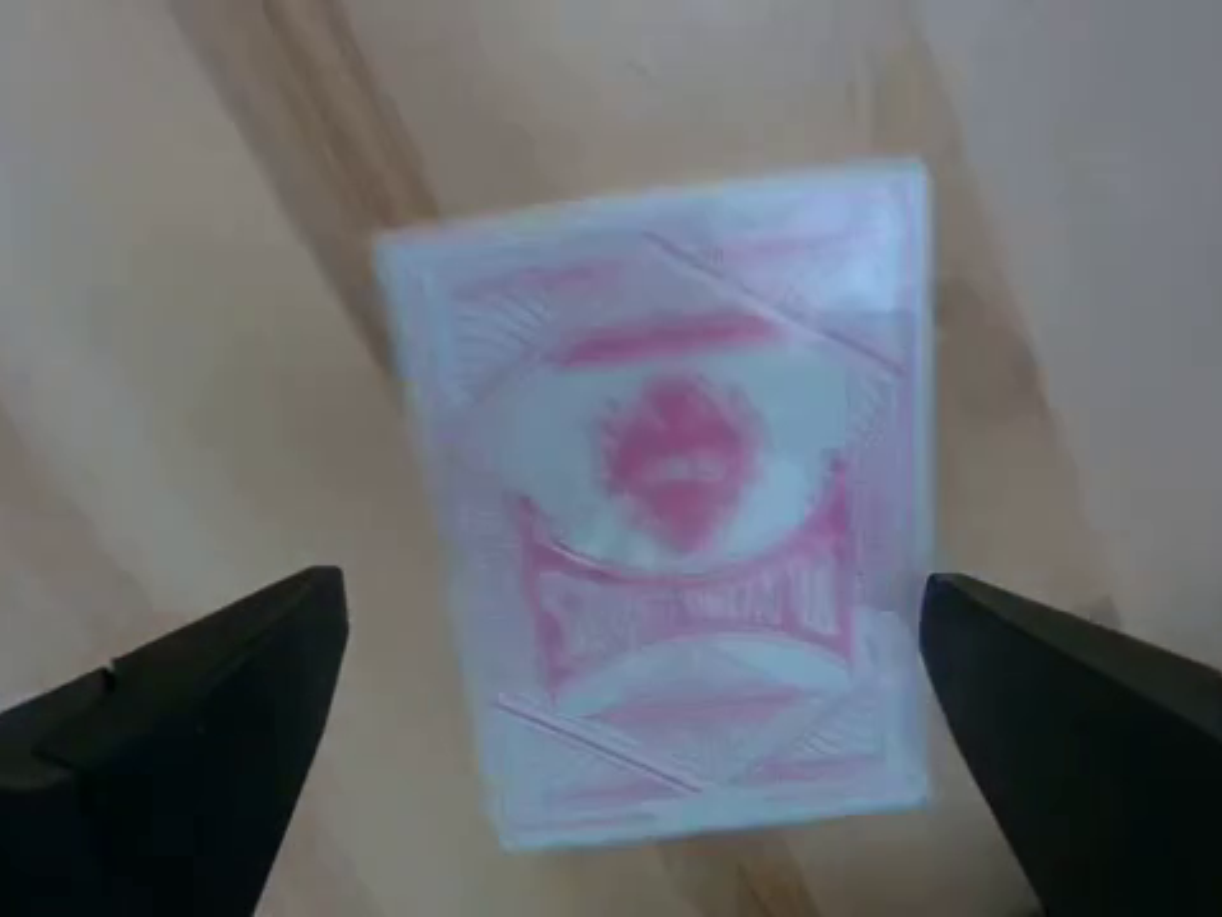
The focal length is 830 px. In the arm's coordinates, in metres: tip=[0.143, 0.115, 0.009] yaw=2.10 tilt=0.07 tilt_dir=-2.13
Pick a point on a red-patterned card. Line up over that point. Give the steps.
Red-patterned card: pixel (668, 497)
Spot straight below the gripper: (643, 582)
Gap right in the image ≈ 0.003 m
Gap up in the image ≈ 0.012 m
Image right, in the arm's axes = (cos(yaw), sin(yaw)) = (cos(2.10), sin(2.10)) = (-0.505, 0.863)
Image up, in the arm's axes = (-sin(yaw), cos(yaw)) = (-0.863, -0.505)
Move = gap right × image right + gap up × image up = 0.003 × (-0.505, 0.863) + 0.012 × (-0.863, -0.505) = (-0.012, -0.003) m
New position = tip + move = (0.143, 0.115) + (-0.012, -0.003) = (0.131, 0.112) m
Length of the move = √((-0.012)² + (-0.003)²) = 0.012 m
Lined up before the move (within 0.02 m)? 0.012 < 0.02, so yes
